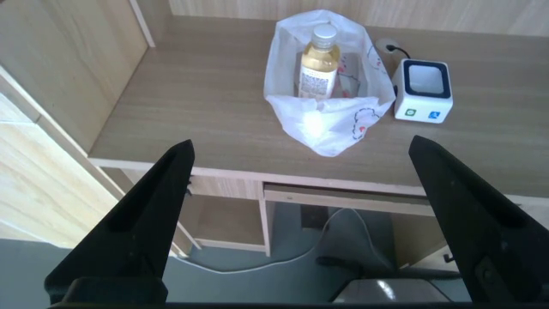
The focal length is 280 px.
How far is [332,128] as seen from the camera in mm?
467

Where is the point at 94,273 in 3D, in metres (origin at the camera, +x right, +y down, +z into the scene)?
(-0.045, 0.028, 0.071)

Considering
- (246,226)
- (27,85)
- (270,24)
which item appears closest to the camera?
(27,85)

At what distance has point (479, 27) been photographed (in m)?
0.73

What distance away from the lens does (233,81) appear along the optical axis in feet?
2.08

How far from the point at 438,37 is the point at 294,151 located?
536 millimetres

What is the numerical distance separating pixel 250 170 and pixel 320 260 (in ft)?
2.45

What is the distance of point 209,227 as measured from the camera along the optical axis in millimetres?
1092

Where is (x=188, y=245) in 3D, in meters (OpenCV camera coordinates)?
(-0.333, 0.330, 1.101)

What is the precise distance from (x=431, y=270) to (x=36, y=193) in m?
1.23

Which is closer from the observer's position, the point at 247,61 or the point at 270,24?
the point at 247,61

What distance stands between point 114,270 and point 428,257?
1026mm

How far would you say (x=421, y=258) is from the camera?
0.94 meters

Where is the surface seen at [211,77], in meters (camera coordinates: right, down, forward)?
(-0.142, -0.184, 0.644)

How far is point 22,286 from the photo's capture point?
1128mm

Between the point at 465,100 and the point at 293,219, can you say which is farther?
the point at 293,219

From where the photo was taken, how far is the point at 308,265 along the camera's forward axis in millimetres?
1107

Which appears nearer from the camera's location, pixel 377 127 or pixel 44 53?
pixel 44 53

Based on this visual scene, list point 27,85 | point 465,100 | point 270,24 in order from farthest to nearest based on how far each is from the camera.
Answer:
1. point 270,24
2. point 465,100
3. point 27,85

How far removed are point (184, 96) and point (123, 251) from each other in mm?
575

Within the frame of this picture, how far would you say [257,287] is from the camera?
1.07 m

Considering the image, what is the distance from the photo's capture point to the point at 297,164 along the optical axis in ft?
1.69

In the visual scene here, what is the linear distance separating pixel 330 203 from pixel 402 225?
630 millimetres
